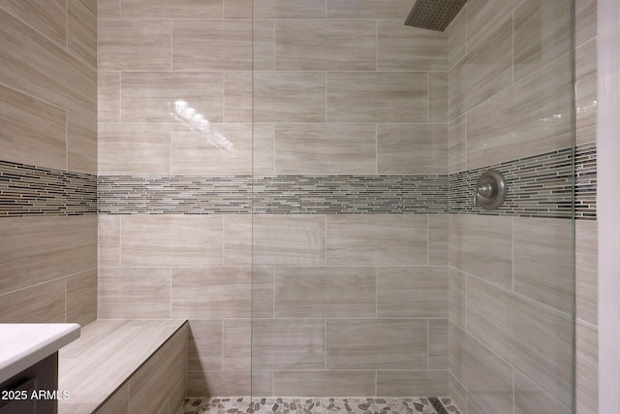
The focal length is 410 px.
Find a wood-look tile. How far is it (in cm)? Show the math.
Location: (523, 335)
Endpoints: (467, 284), (572, 380)
Apparent size = sqrt((572 - 467)^2 + (380 - 284)^2) = 142 px
Real size: about 57.8 cm
Depth = focal length * real size / apparent size = 410 * 57.8 / 142 = 166.9 cm
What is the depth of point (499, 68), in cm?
166.6
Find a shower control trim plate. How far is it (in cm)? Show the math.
Location: (489, 190)
Endpoints: (484, 208), (495, 170)
Apparent size = sqrt((495 - 484)^2 + (208 - 170)^2) = 40 px
Real size: about 16.3 cm
Depth = focal length * real size / apparent size = 410 * 16.3 / 40 = 167.1 cm
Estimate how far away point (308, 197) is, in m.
1.72
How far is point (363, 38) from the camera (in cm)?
170.1
